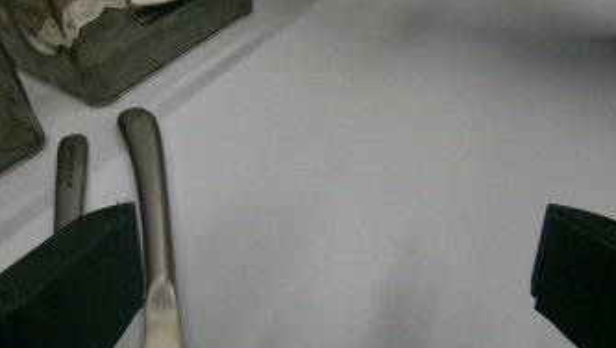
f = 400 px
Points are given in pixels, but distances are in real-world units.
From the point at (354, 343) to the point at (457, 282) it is 53 mm.
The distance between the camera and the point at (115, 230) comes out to 74 mm.
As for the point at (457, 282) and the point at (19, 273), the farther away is the point at (457, 282).
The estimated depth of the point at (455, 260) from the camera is 171 mm.
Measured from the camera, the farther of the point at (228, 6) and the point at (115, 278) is the point at (228, 6).
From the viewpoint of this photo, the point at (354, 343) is 142 mm away.
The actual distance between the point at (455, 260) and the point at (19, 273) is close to 156 mm.
